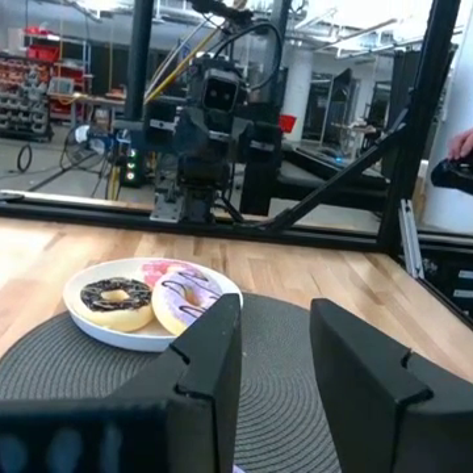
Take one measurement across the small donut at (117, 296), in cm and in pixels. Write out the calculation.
True size ≈ 6.2 cm
Edge pixels: (88, 308), (149, 301)
Size in pixels = sqrt((149 - 88)^2 + (308 - 301)^2) = 61 px
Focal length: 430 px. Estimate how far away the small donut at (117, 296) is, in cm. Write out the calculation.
Distance = focal length * true size / size in pixels = 430 * 6.2 / 61 = 43.7 cm
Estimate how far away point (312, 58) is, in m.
4.542
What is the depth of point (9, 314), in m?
0.460
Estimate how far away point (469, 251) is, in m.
0.837
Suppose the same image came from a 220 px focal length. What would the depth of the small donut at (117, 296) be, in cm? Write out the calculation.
Distance = focal length * true size / size in pixels = 220 * 6.2 / 61 = 22.4 cm
